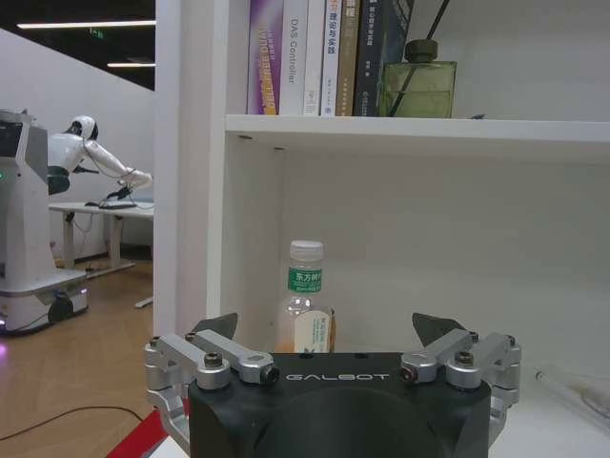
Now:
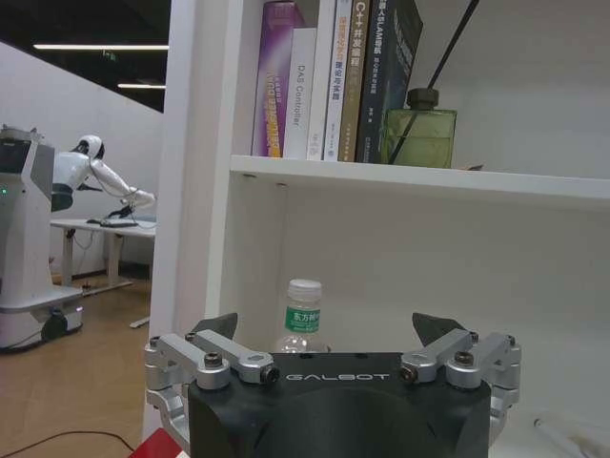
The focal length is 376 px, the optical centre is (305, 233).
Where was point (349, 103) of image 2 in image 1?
[345, 57]
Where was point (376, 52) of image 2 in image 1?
[372, 1]
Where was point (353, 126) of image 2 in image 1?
[349, 81]
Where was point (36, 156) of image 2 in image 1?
[29, 138]
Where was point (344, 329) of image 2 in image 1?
[347, 293]
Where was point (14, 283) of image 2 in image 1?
[17, 268]
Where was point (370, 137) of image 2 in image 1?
[367, 92]
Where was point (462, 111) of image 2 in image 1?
[463, 64]
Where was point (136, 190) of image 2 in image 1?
[133, 170]
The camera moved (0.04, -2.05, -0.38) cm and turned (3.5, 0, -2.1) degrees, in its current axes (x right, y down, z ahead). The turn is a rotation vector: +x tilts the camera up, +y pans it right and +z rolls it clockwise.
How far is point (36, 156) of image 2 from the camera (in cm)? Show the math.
Same point in image 1: (29, 138)
Lens distortion: small
With the camera's turn undone = (29, 138) rotated by (-3.5, 0, 2.1) degrees = (36, 152)
Shift in y = 152 - 156 = -4 px, too small to triangulate
Depth by eye ≈ 221.9 cm
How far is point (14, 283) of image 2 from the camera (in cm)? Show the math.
Same point in image 1: (17, 268)
Lens distortion: small
With the camera's turn undone = (17, 268) rotated by (-3.5, 0, 2.1) degrees = (14, 281)
Shift in y = 281 - 283 = -2 px, too small to triangulate
Depth by eye ≈ 220.5 cm
